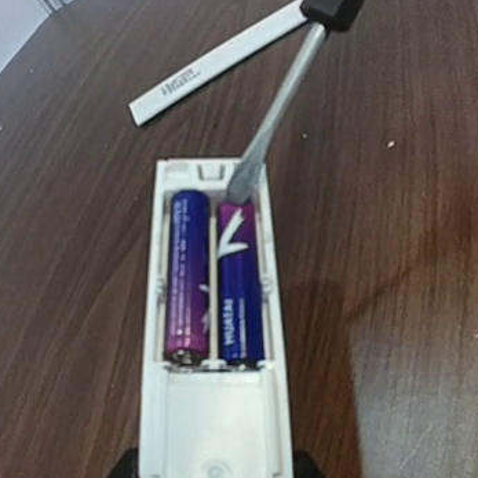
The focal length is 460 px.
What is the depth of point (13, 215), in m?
0.307
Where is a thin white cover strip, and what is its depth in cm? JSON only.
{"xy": [221, 62], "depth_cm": 27.9}
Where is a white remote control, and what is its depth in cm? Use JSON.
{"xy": [214, 438], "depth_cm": 8.0}
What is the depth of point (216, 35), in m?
0.316
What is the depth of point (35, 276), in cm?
24.9
